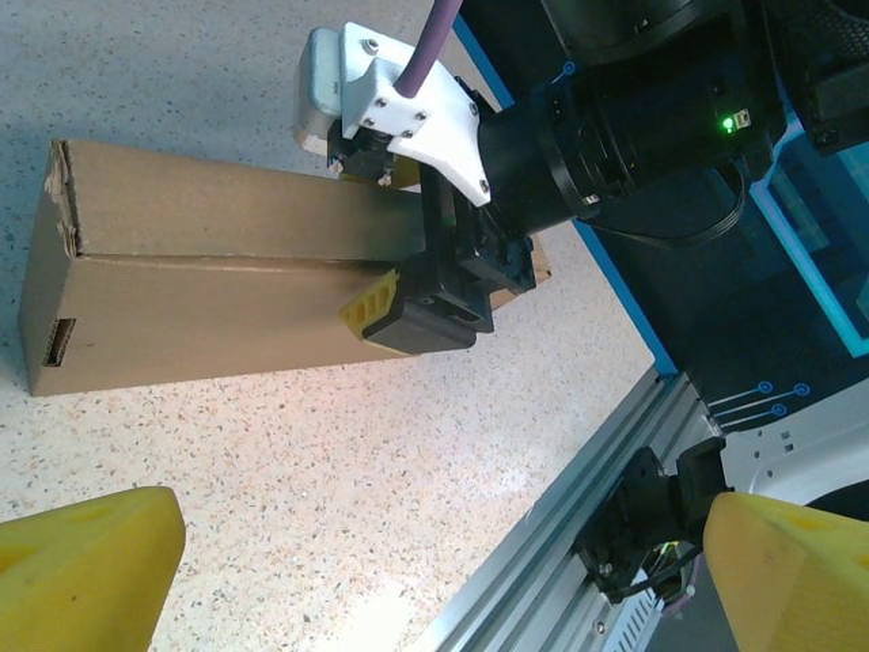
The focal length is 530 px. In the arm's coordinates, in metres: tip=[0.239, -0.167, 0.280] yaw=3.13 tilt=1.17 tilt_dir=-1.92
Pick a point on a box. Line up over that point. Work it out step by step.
Box: pixel (177, 268)
Where the gripper would land: (122, 611)
Gap right in the picture ≈ -0.045 m (as if seen from straight overhead; perspective puts the point's pixel right of the landing spot)
Gap up in the picture ≈ 0.098 m
Picture right, in the arm's axes = (cos(yaw), sin(yaw)) = (cos(3.13), sin(3.13)) = (-1.000, 0.012)
Picture up, in the arm's axes = (-sin(yaw), cos(yaw)) = (-0.012, -1.000)
Move = gap right × picture right + gap up × picture up = -0.045 × (-1.000, 0.012) + 0.098 × (-0.012, -1.000) = (0.044, -0.099) m
New position = tip + move = (0.239, -0.167) + (0.044, -0.099) = (0.283, -0.266) m
Distance to move = √(0.044² + (-0.099)²) = 0.108 m
Lined up to begin with (within 0.02 m)? 0.108 ≥ 0.02, so no
